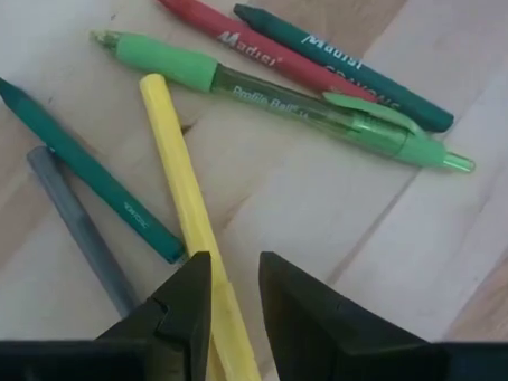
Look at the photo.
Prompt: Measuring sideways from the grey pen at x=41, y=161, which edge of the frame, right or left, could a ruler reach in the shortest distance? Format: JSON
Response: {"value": "left"}

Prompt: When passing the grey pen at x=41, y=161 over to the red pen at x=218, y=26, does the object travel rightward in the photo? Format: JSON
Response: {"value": "yes"}

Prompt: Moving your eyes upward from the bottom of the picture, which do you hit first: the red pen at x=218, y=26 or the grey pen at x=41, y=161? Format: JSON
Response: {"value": "the grey pen"}

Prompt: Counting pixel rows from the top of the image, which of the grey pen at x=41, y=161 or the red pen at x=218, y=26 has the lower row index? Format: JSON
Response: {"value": "the red pen"}

